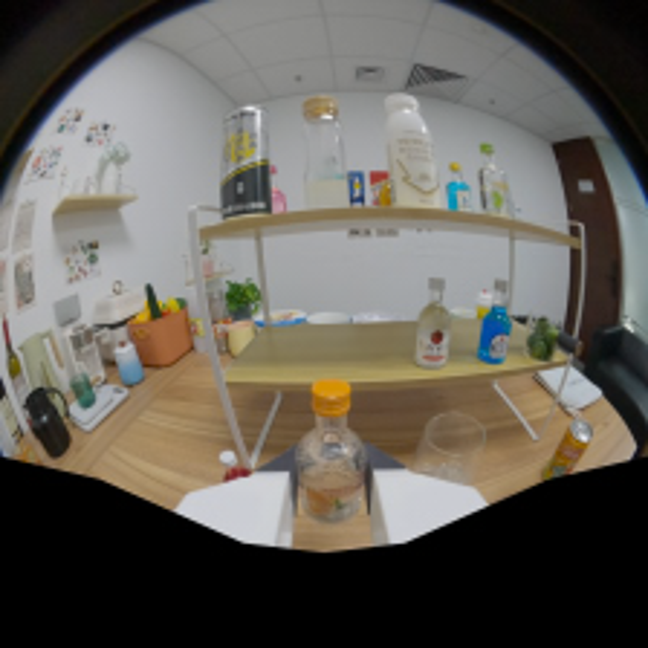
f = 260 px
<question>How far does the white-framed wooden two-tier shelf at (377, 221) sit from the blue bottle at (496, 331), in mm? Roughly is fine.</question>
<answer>181 mm</answer>
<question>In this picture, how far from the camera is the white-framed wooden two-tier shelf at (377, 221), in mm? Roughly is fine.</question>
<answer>223 mm</answer>
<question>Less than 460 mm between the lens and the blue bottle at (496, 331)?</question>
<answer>Yes</answer>
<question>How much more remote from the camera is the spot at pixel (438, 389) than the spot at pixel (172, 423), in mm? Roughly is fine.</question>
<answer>79 mm</answer>
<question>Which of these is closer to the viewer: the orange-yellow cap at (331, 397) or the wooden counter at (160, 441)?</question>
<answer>The orange-yellow cap</answer>
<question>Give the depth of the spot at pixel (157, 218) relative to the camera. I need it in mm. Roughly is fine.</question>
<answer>982 mm</answer>
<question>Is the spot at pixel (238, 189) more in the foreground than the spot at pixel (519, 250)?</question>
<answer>Yes</answer>
